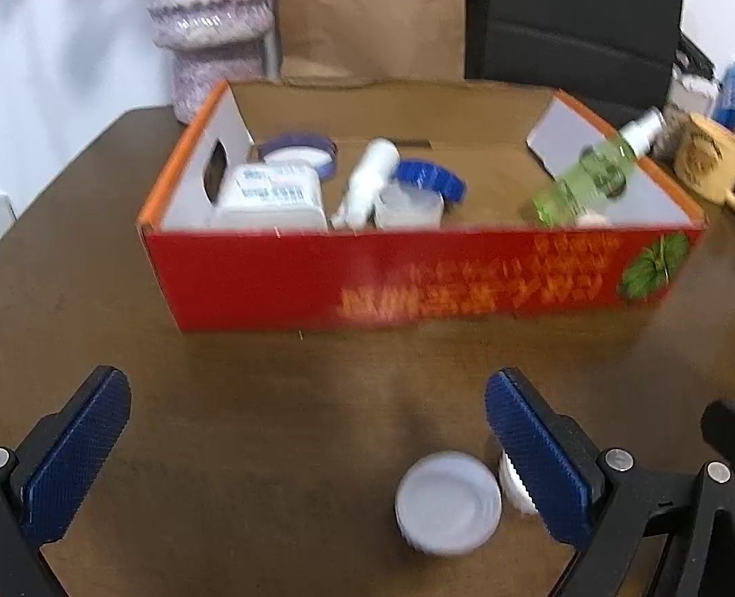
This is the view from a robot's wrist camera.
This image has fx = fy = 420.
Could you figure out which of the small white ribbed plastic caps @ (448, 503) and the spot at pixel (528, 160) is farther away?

The spot at pixel (528, 160)

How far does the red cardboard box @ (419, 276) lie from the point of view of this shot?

Approximately 19.3 centimetres

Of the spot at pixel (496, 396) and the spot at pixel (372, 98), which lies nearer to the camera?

The spot at pixel (496, 396)

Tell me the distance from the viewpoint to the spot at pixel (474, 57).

Approximately 37.3 centimetres

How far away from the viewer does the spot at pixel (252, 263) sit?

Approximately 17.6 centimetres

